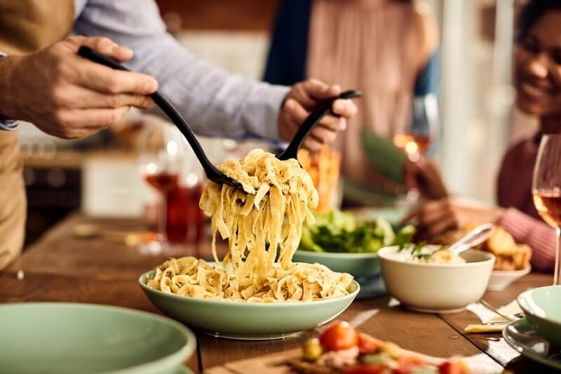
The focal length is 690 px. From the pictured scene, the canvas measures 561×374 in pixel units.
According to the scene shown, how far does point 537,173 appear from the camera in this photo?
1166 millimetres

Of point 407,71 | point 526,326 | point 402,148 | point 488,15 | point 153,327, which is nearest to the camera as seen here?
point 153,327

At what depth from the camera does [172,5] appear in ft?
17.9

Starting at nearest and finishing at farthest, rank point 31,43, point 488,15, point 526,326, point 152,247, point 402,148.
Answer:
point 526,326 < point 31,43 < point 152,247 < point 402,148 < point 488,15

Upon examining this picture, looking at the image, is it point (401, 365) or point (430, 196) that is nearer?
point (401, 365)

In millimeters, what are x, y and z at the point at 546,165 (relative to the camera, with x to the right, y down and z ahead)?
(439, -35, 1146)

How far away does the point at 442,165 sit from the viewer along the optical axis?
16.7ft

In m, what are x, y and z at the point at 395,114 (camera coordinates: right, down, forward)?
(0.54, -0.34, 3.25)

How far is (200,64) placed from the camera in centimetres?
177

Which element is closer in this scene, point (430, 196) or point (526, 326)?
point (526, 326)

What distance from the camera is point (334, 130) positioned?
1439mm

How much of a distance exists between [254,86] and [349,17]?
6.31 feet

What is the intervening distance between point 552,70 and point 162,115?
1.12 m

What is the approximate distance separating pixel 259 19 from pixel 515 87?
379 centimetres

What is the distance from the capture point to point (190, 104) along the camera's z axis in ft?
5.73

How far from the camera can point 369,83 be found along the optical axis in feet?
11.1

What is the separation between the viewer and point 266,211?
1.06m

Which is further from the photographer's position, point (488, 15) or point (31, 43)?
point (488, 15)

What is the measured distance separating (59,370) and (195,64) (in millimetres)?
1176

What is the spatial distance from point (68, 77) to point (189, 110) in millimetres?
726

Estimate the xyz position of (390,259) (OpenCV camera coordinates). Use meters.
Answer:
(0.18, 0.12, 1.17)

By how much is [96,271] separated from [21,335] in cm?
81

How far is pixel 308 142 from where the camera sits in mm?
1458
